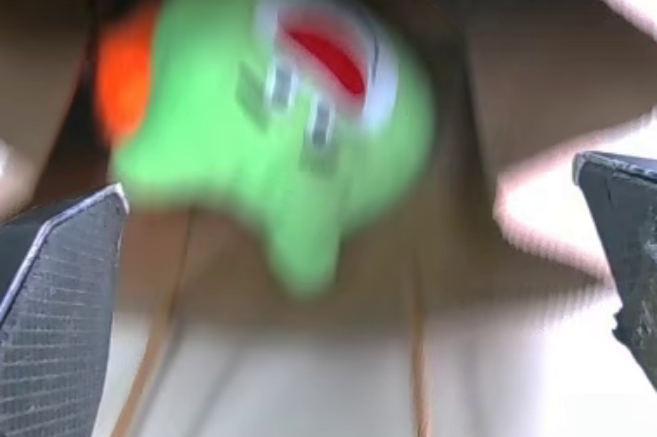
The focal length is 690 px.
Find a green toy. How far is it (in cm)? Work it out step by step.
Position in the image: (257, 96)
Edges: (112, 27), (403, 193)
Size in the image = √((403 − 112)² + (193 − 27)²) = 335 px
Real size ≈ 9.1 cm
Distance = focal length × real size / size in the image = 690 × 9.1 / 335 = 18.7 cm
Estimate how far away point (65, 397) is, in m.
0.077
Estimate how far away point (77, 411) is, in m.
0.080
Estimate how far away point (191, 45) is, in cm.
17.1
